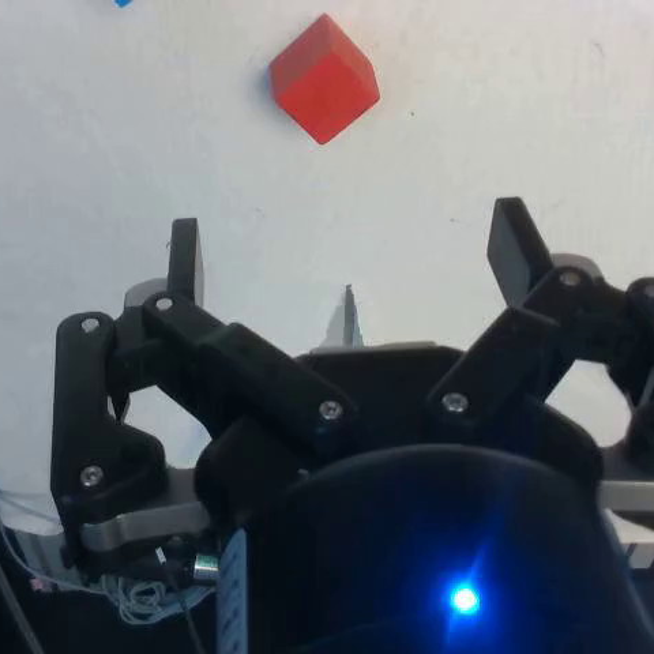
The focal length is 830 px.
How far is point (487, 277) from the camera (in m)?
0.698
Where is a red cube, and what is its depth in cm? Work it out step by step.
Location: (322, 78)
Edge pixels: (289, 45), (356, 118)
Size in pixels = √((356 − 289)² + (118 − 45)²) = 99 px
Physical size ≈ 6.7 cm
Depth = focal length × physical size / size in pixels = 830 × 6.7 / 99 = 56.2 cm
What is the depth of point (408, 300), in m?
0.717
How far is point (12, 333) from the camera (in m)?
0.742
